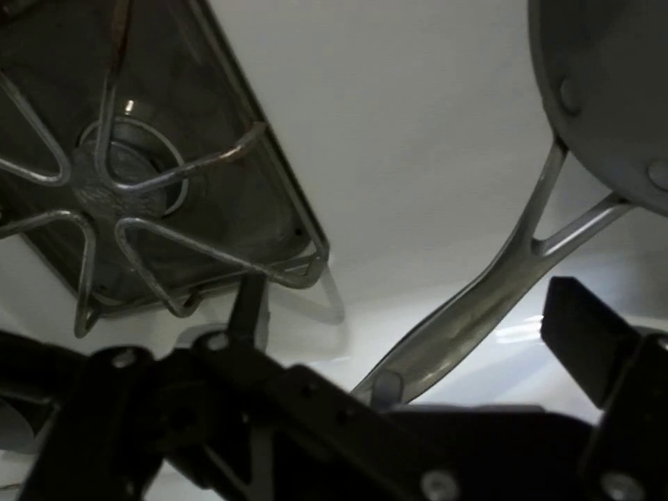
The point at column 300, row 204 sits 32 cm from the camera.
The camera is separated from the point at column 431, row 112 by 28 cm.
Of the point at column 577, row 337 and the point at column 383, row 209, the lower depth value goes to the point at column 577, row 337.
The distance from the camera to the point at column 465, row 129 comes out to 28 cm.
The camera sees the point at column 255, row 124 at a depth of 29 cm.
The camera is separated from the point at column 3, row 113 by 31 cm.
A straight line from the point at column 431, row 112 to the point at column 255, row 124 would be 10 cm long.
